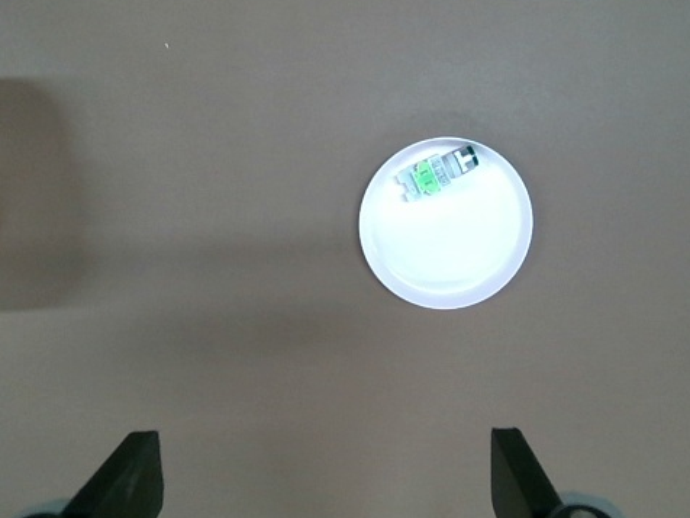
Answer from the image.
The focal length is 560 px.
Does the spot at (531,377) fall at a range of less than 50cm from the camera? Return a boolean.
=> false
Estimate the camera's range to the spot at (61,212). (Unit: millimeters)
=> About 635mm.
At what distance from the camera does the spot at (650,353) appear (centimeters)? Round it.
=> Looks like 62cm.
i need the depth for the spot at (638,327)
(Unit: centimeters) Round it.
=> 62cm or so.
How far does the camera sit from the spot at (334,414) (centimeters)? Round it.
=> The spot at (334,414) sits about 66cm away.
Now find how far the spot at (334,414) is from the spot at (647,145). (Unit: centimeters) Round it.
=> 46cm or so.
